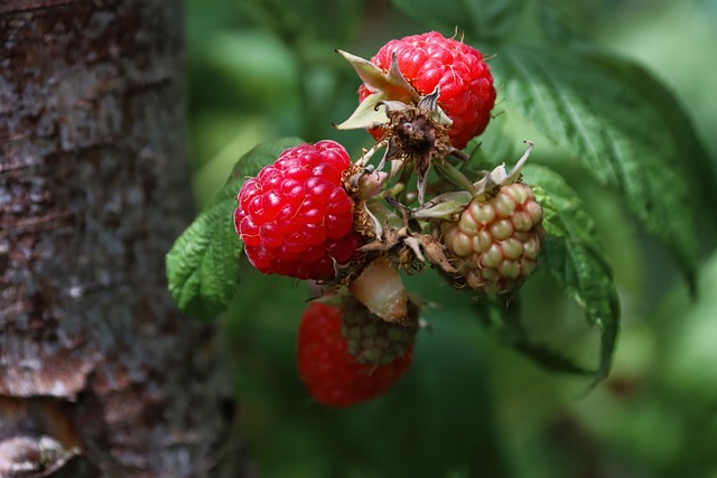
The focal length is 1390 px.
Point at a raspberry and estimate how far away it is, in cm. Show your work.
Pixel: (299, 214)
Opposite edges: (283, 274), (317, 142)
Apparent size = √((317 − 283)² + (274 − 142)²) = 136 px
True size ≈ 1.9 cm
Depth = focal length × true size / apparent size = 1390 × 1.9 / 136 = 19.4 cm
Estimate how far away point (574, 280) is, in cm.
21.0
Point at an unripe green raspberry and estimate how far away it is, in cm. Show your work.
Pixel: (496, 239)
Opposite edges: (468, 286), (528, 187)
Apparent size = √((528 − 468)² + (286 − 187)²) = 116 px
True size ≈ 1.6 cm
Depth = focal length × true size / apparent size = 1390 × 1.6 / 116 = 19.2 cm
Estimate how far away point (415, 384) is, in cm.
30.2
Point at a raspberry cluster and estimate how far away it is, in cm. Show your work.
Pixel: (389, 216)
Opposite edges: (308, 391), (466, 45)
Apparent size = √((466 − 308)² + (391 − 45)²) = 380 px
True size ≈ 5.3 cm
Depth = focal length × true size / apparent size = 1390 × 5.3 / 380 = 19.4 cm
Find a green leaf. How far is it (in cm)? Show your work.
Pixel: (608, 136)
Opposite edges: (514, 46), (696, 261)
Apparent size = √((696 − 514)² + (261 − 46)²) = 282 px
True size ≈ 4.8 cm
Depth = focal length × true size / apparent size = 1390 × 4.8 / 282 = 23.7 cm
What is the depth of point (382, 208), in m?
0.198
